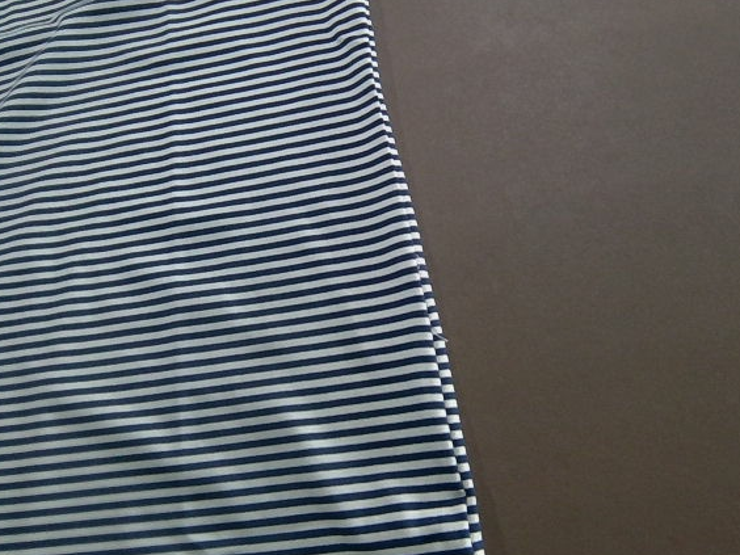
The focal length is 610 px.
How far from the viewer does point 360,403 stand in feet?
0.843

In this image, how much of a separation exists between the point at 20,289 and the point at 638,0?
33.1cm

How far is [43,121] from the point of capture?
0.320m

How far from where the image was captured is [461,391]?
25.3 cm

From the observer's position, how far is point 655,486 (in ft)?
0.754

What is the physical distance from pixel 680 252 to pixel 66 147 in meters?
0.299

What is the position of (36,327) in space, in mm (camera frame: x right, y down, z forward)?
(-158, 24, 290)

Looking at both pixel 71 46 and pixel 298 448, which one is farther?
pixel 71 46

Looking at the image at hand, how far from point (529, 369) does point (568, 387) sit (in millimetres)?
17

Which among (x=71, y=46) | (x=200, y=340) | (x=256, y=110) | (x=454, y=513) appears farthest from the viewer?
(x=71, y=46)

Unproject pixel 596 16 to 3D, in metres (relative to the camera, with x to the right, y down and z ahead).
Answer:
(0.110, -0.127, 0.292)

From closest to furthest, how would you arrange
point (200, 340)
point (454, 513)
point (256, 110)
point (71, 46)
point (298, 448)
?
point (454, 513) < point (298, 448) < point (200, 340) < point (256, 110) < point (71, 46)

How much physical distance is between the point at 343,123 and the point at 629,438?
190 mm

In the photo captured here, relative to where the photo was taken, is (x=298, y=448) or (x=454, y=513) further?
(x=298, y=448)

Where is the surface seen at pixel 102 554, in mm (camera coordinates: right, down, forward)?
(-111, 115, 254)

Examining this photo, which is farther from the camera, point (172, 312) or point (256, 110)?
point (256, 110)

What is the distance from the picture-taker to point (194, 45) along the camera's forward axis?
32.2 cm

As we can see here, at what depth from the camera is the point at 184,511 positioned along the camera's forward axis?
0.253m

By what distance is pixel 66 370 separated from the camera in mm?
280

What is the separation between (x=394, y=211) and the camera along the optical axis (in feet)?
0.904

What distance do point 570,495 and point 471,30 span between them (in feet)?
0.723

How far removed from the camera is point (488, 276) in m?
0.265

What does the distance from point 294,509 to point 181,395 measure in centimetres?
7.0
